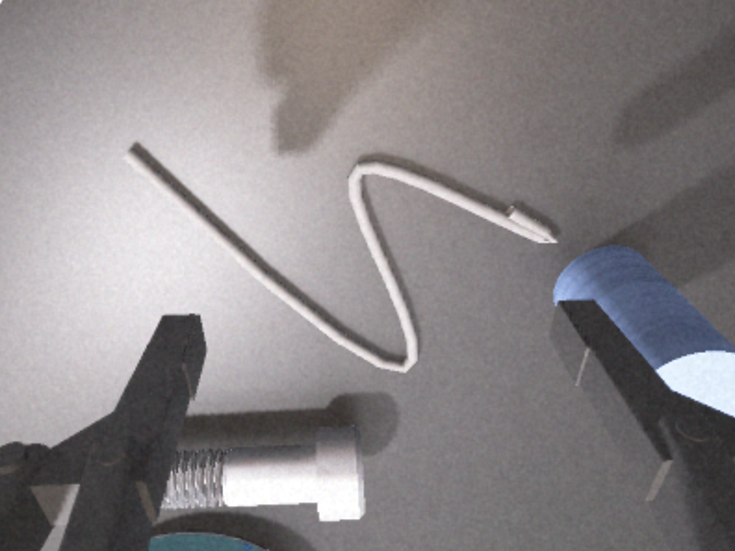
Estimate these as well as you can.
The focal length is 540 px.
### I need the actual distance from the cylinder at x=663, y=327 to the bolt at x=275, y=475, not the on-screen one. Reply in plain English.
Looks like 125 mm.

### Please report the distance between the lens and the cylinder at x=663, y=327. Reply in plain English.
The camera is 133 mm from the cylinder at x=663, y=327.

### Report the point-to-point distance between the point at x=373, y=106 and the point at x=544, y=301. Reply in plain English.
~84 mm

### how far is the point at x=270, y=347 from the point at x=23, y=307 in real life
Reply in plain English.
My estimate is 79 mm.

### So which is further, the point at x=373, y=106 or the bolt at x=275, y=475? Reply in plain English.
The farther one is the bolt at x=275, y=475.

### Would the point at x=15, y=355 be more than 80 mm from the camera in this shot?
Yes

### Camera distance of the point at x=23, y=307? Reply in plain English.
Its depth is about 165 mm.

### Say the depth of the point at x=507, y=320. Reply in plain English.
Maybe 179 mm.

